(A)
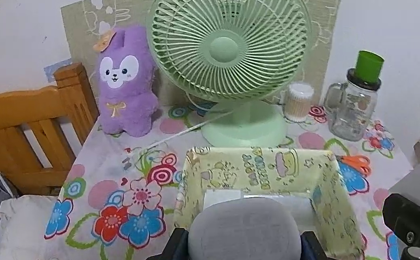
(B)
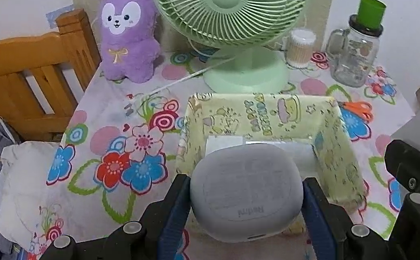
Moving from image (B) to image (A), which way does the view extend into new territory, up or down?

up

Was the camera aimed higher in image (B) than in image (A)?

no

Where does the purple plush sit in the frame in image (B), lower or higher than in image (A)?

higher

